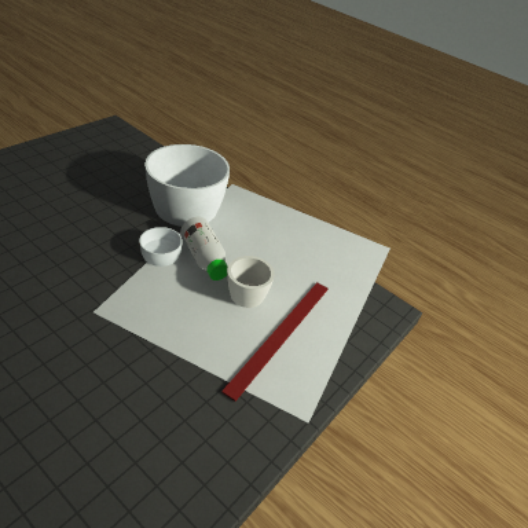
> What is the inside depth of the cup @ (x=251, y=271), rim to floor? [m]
0.042
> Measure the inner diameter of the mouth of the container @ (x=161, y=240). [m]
0.058
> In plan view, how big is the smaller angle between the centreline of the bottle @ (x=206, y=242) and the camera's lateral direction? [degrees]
64
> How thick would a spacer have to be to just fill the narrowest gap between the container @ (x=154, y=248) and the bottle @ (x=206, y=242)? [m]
0.007
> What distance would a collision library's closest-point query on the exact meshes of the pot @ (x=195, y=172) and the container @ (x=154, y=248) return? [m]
0.036
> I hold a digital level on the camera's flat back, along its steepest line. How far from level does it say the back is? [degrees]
48
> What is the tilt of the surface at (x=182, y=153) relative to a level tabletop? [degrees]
85
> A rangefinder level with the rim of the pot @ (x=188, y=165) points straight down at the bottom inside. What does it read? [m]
0.075
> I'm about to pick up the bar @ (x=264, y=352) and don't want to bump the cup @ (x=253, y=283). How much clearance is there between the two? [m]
0.041
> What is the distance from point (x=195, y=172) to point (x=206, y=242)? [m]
0.197
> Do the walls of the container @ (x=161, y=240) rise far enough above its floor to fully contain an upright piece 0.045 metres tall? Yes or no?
No.
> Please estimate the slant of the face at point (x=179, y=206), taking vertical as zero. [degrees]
9
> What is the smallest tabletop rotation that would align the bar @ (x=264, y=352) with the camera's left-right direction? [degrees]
57
